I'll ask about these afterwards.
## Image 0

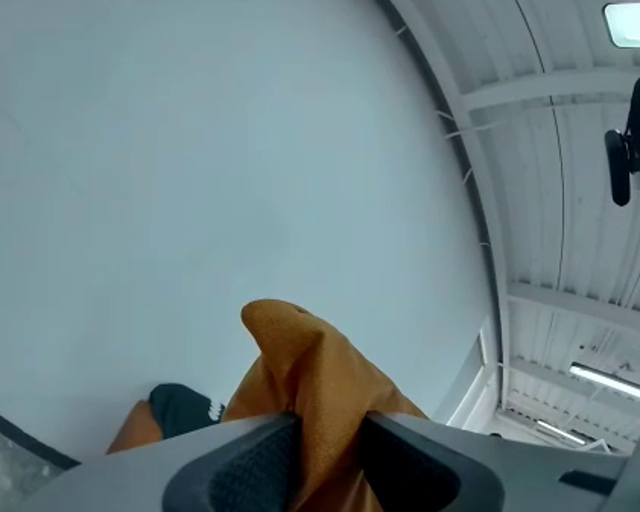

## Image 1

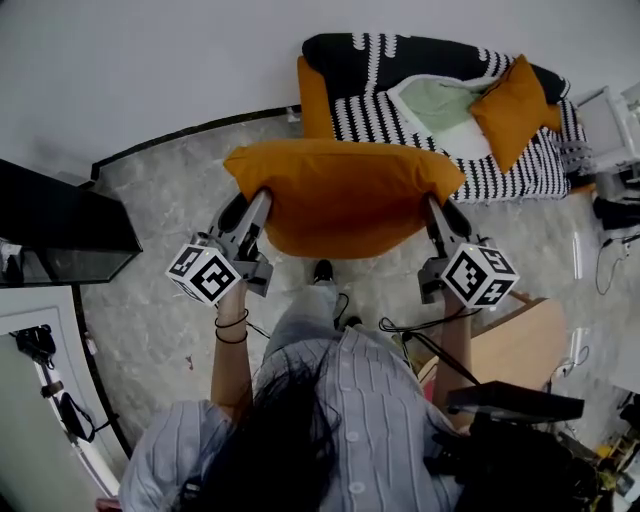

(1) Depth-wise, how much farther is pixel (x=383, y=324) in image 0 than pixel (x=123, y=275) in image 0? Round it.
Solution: 2 ft.
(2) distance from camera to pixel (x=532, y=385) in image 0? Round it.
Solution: 9 ft.
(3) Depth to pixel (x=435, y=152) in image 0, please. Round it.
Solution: 5 ft.
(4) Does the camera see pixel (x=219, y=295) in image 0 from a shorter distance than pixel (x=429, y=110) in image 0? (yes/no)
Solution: Yes.
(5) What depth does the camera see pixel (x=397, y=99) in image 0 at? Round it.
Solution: 4 ft.
